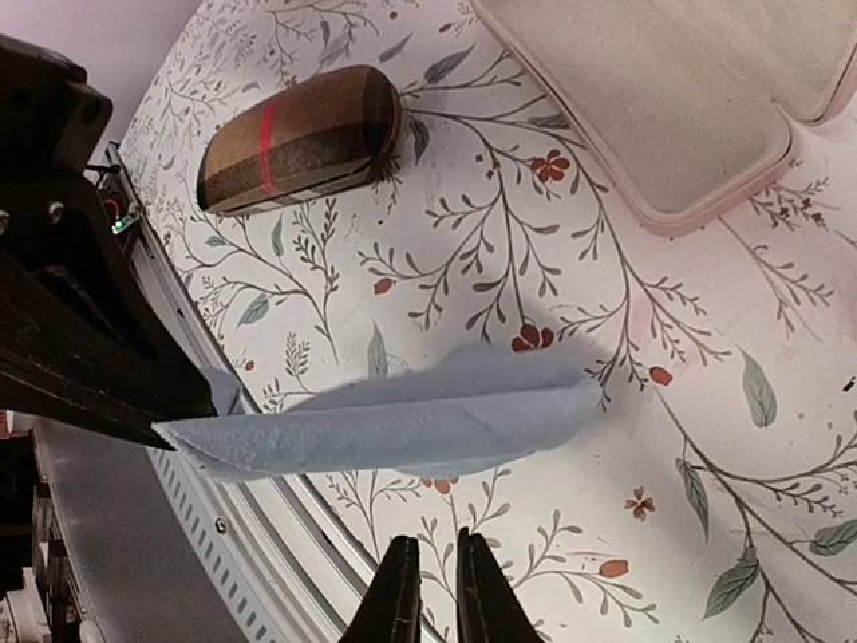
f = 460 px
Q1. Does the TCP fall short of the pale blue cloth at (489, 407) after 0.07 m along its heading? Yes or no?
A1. no

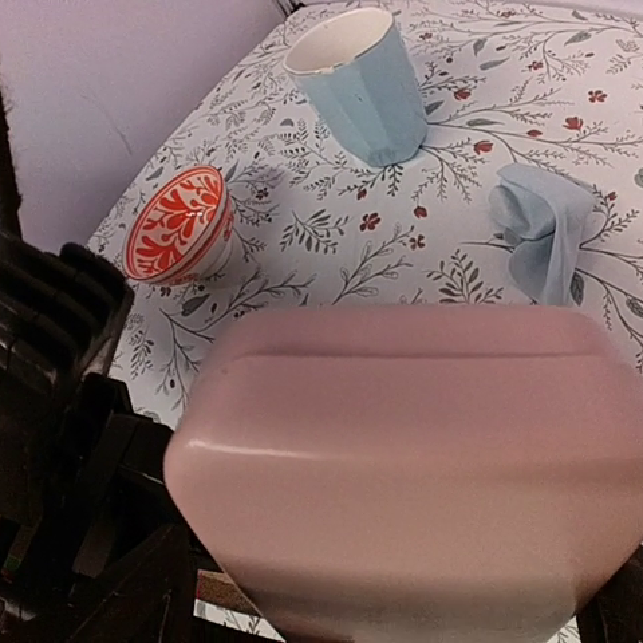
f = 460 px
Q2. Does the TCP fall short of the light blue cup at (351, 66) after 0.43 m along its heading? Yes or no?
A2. no

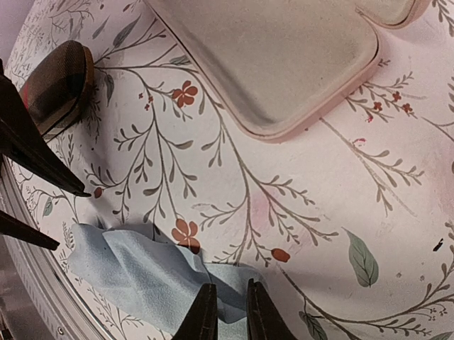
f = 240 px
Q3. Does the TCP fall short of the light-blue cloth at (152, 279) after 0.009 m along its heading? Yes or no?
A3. yes

